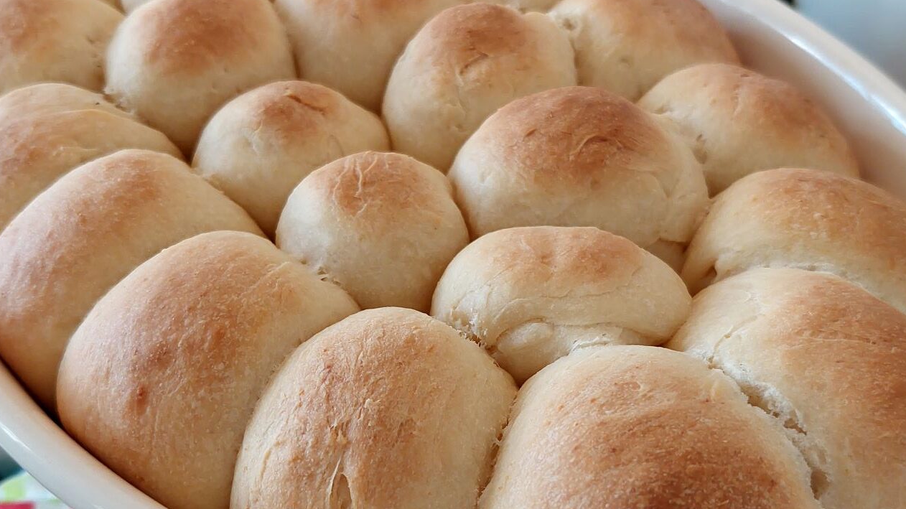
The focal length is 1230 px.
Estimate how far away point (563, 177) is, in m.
0.384
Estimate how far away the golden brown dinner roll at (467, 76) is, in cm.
42.4
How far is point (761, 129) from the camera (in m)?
0.416
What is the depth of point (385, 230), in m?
0.376
